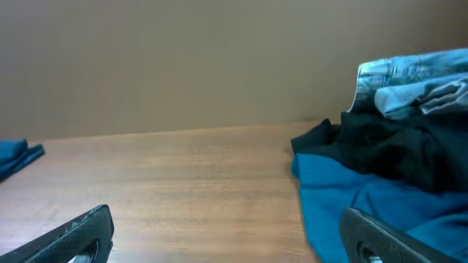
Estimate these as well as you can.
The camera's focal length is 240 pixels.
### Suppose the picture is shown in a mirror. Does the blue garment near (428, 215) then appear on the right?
no

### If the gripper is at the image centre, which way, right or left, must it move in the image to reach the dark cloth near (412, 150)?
right

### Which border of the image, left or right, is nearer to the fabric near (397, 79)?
right

